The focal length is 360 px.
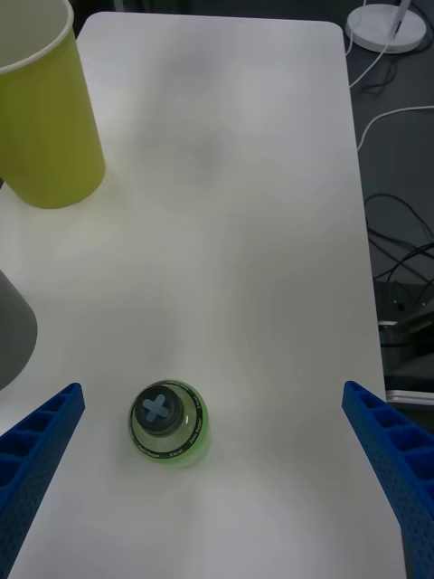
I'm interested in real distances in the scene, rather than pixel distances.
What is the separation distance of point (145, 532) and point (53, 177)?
0.471 m

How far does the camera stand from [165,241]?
0.538 meters

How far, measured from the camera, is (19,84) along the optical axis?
38.1 cm

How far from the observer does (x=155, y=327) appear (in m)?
0.474

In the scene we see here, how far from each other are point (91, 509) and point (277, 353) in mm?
273

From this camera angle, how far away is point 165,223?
1.818 ft

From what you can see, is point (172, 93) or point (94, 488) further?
point (172, 93)

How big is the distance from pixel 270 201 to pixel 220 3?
2.562 meters

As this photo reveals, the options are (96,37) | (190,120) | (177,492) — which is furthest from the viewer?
(96,37)

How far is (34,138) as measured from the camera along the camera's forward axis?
448 millimetres

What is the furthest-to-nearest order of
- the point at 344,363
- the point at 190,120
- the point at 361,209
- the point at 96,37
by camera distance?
the point at 96,37, the point at 190,120, the point at 361,209, the point at 344,363

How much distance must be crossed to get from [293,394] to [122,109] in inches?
23.92

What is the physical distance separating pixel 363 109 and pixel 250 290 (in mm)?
1795

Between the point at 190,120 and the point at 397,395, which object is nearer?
the point at 190,120

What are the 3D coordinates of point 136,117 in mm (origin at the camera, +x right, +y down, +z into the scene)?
(-150, -333, 675)

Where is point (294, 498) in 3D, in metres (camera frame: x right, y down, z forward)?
(0.085, 0.223, 0.379)

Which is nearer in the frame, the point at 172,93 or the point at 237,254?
the point at 237,254

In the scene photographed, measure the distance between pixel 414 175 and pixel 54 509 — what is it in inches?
71.47

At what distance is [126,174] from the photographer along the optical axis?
60.5 cm

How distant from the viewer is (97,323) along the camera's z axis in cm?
47.8

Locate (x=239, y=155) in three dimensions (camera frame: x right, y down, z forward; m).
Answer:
(0.042, -0.239, 0.623)

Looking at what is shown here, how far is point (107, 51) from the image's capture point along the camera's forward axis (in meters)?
0.782

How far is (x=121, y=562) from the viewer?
356 mm
